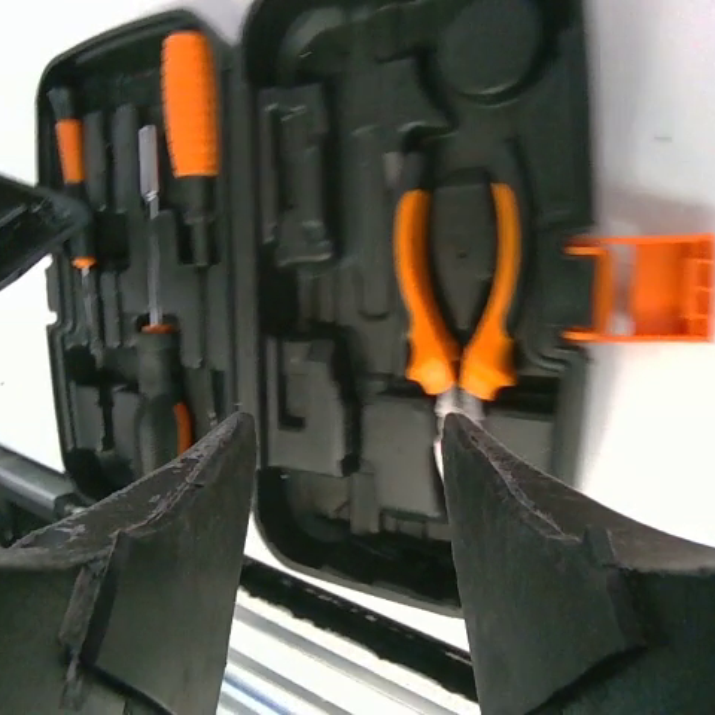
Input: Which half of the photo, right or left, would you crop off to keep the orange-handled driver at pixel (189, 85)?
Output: right
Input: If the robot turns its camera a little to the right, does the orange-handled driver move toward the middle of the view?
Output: no
